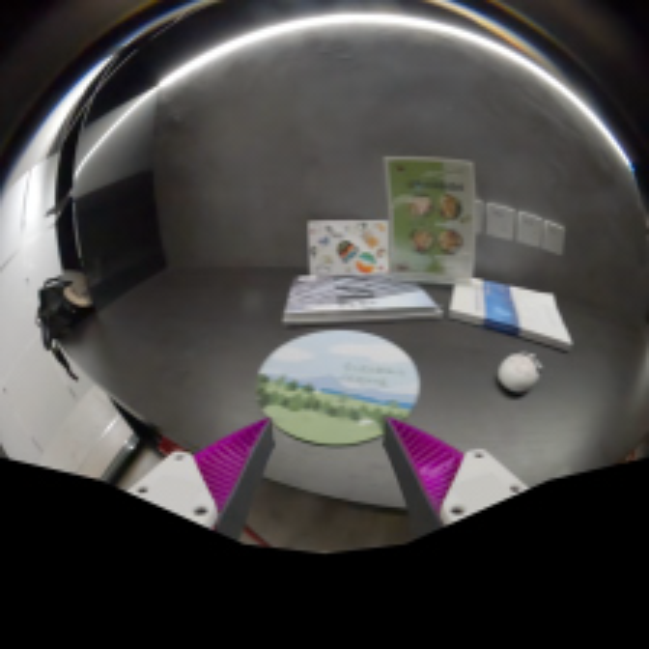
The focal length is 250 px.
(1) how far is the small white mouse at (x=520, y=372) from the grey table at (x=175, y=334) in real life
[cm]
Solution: 61.2 cm.
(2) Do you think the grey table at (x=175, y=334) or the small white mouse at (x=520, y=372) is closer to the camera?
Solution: The small white mouse.
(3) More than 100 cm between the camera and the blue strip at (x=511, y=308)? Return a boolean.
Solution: False
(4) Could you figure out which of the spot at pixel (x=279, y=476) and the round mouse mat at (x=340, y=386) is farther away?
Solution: The round mouse mat at (x=340, y=386).
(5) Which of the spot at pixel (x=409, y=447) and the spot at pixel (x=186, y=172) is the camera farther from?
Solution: The spot at pixel (x=186, y=172).
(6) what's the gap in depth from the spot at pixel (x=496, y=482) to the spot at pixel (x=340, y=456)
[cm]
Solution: 17.1 cm.
